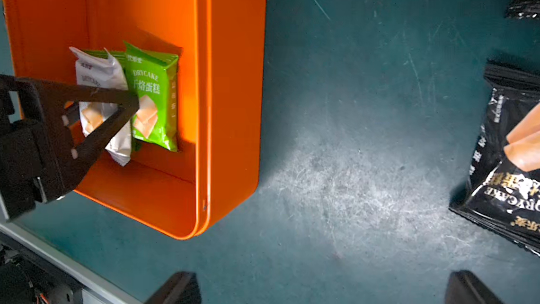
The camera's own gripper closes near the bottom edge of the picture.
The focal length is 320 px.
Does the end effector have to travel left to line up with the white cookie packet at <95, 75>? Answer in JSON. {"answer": true}
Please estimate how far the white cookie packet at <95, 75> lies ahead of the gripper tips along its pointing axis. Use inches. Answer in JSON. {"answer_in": 6.6}
